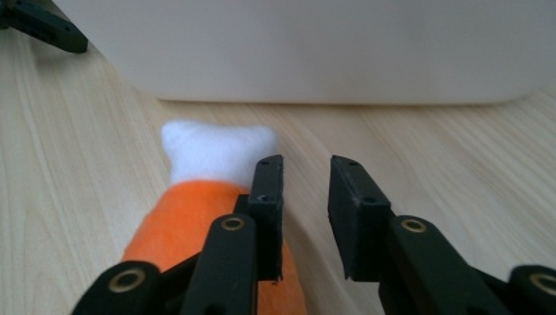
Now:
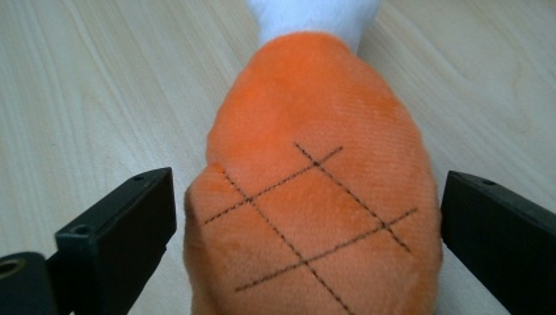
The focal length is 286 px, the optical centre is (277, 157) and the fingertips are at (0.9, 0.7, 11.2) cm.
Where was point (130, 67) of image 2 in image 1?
[74, 182]
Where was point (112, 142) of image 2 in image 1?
[47, 257]
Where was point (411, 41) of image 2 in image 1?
[318, 158]
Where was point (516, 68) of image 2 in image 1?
[406, 185]
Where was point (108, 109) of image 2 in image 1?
[48, 224]
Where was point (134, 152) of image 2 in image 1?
[66, 269]
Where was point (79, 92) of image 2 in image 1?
[24, 207]
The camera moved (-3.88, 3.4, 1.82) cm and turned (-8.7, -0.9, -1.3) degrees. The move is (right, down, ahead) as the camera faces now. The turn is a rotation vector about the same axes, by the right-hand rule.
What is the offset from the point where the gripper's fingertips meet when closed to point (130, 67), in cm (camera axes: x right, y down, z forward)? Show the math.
Match in image 1: (74, 182)
Lens distortion: small
Corrected for the turn = (74, 182) rotated by (8.7, 0.9, 1.3) degrees = (81, 134)
Parallax in y = 134 - 67 = 67 px
Pixels from centre = 134 - 157 = -23 px
Depth = (focal length * move down - pixels from centre * move ahead) / parallax = (286 * 3.4 - (-23) * 1.82) / 67 = (972.4 - (-41.86)) / 67 = 1014.26 / 67 = 15.1 cm
Right of the camera = (x - centre x) * depth / focal length = (130 - 277) * 15.1 / 286 = -7.8 cm
Down from the camera = (y - centre y) * depth / focal length = (67 - 157) * 15.1 / 286 = -4.8 cm
From the fingertips = (right, down, depth) - fingertips = (-7.8, -4.8, 15.1) - (0.9, 0.7, 11.2) = (-8.7, -5.5, 3.9) cm
If I closed now, would that point be between the fingertips? no
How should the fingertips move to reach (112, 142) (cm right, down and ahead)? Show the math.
Match in image 1: (47, 257)
Lens distortion: small
Corrected for the turn = (47, 257) rotated by (8.7, 0.9, 1.3) degrees = (61, 205)
Parallax in y = 205 - 142 = 63 px
Pixels from centre = 205 - 157 = 48 px
Depth = (focal length * move down - pixels from centre * move ahead) / parallax = (286 * 3.4 - 48 * 1.82) / 63 = (972.4 - 87.36) / 63 = 885.04 / 63 = 14.0 cm
Right of the camera = (x - centre x) * depth / focal length = (112 - 277) * 14.0 / 286 = -8.1 cm
Down from the camera = (y - centre y) * depth / focal length = (142 - 157) * 14.0 / 286 = -0.7 cm
From the fingertips = (right, down, depth) - fingertips = (-8.1, -0.7, 14.0) - (0.9, 0.7, 11.2) = (-9.0, -1.4, 2.8) cm
If I closed now, would that point be between the fingertips? no
